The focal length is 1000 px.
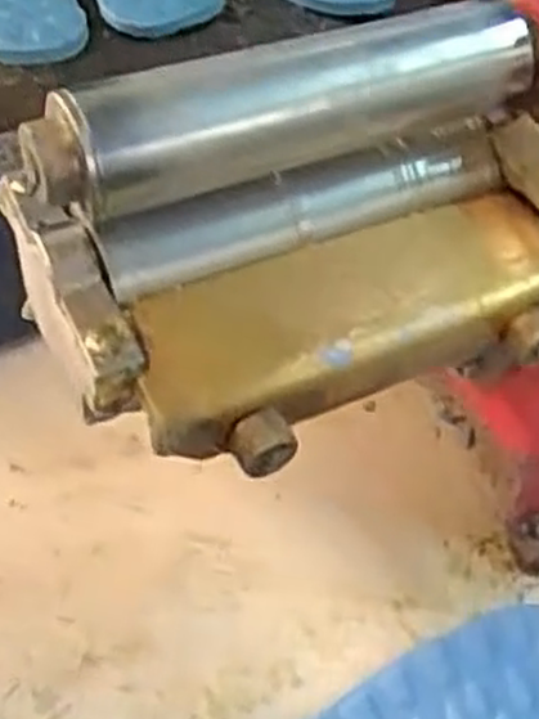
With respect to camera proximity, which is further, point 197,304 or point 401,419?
point 401,419

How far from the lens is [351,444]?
53.3 cm

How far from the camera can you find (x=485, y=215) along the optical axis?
13.69 inches

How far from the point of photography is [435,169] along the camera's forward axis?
35.4 centimetres

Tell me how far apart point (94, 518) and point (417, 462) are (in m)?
0.16

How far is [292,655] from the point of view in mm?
457

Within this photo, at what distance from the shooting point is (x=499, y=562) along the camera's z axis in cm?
48.7

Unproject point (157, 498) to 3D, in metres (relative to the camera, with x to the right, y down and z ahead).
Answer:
(-0.054, 0.067, 0.510)

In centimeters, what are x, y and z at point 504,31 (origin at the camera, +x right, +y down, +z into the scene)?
(8.1, -11.3, 33.0)

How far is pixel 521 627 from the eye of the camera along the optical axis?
43.6 centimetres

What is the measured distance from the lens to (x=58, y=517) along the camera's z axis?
503mm

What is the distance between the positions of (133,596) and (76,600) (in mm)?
25

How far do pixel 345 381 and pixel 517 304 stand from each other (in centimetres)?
6.6

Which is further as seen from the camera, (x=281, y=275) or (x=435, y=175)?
(x=435, y=175)

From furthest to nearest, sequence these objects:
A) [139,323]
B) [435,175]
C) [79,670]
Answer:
[79,670], [435,175], [139,323]

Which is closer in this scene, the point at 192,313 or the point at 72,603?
the point at 192,313

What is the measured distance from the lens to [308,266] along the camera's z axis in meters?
0.33

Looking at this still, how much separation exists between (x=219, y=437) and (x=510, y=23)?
17.1 cm

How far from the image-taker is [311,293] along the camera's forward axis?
1.037 feet

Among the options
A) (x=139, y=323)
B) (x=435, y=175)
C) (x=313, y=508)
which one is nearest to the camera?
(x=139, y=323)

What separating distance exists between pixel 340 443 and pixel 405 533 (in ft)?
0.20

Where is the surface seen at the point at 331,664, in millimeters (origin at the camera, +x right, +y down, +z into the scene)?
(28, 133, 454)

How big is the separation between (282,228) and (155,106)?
0.217 ft
